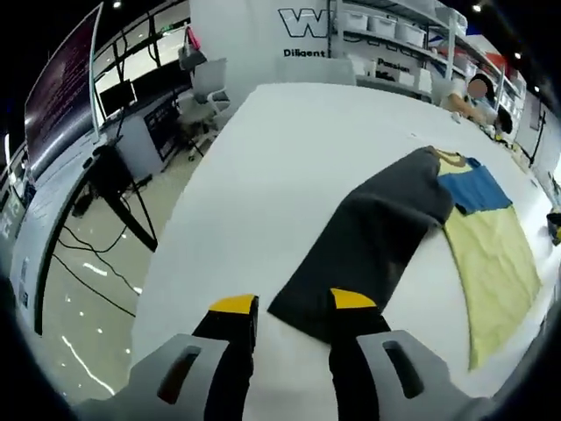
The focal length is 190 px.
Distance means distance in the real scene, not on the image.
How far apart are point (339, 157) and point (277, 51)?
2.395 meters

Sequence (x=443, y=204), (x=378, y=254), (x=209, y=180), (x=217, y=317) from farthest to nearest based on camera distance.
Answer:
(x=209, y=180) → (x=443, y=204) → (x=378, y=254) → (x=217, y=317)

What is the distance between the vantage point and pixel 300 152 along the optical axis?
31.0 centimetres

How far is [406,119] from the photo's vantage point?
0.447 meters

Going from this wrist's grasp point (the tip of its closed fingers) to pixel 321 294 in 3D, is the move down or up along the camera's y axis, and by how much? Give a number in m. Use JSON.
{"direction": "down", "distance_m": 0.024}

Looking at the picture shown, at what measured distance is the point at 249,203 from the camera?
0.235m

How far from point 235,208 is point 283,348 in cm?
17.0

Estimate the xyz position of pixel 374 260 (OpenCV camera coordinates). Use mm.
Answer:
(91, 50, 168)

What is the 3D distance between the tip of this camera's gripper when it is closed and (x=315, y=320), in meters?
0.053

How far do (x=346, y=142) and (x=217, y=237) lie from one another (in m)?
0.284

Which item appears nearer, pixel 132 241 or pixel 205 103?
pixel 132 241

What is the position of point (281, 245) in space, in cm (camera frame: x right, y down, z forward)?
(-0.3, 3.6, 19.2)

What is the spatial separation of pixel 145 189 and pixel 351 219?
2.002 m

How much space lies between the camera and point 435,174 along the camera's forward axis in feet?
0.816

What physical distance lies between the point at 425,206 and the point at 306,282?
0.590ft

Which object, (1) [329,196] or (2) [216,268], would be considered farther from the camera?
(1) [329,196]

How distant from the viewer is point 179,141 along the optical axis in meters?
1.820

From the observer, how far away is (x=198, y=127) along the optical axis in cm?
176.3

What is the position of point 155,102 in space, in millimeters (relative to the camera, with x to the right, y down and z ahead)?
(-1271, -1064, 1263)

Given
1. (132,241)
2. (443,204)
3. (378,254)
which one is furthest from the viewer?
(132,241)

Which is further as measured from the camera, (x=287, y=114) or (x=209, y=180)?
(x=287, y=114)

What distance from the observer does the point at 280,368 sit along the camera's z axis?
11.1cm

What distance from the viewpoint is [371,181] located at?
236 millimetres

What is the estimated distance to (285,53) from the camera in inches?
68.85

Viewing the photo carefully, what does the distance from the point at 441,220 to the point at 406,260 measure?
3.39 inches

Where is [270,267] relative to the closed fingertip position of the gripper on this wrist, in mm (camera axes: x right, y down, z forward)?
(-12, 5, 52)

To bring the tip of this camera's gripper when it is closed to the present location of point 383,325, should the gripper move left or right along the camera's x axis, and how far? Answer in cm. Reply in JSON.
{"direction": "right", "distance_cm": 4.6}
